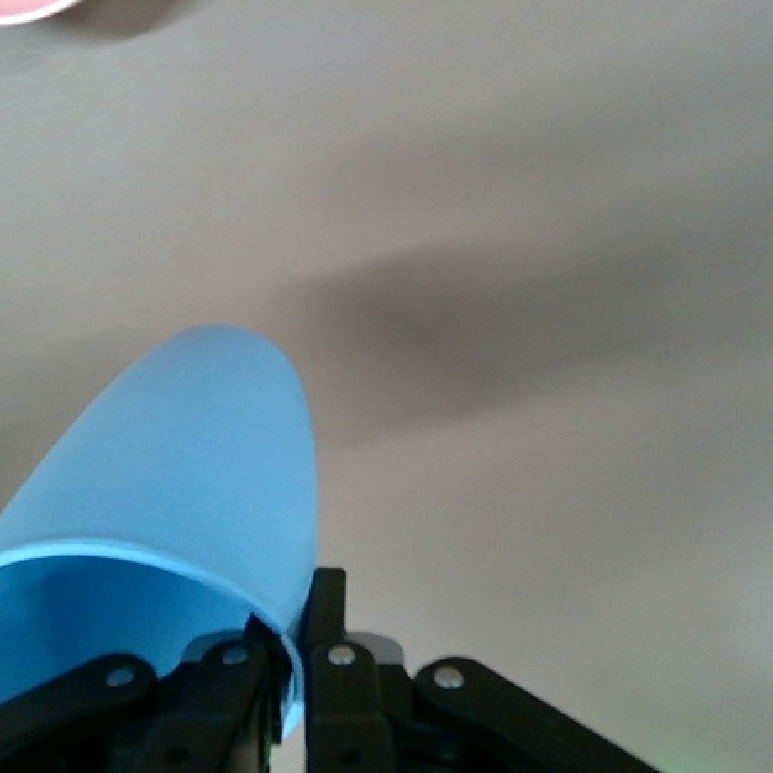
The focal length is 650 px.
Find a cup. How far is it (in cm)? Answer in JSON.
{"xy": [162, 528], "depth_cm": 12.0}
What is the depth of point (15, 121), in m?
0.31
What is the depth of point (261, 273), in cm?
34.0
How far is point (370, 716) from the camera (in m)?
0.10
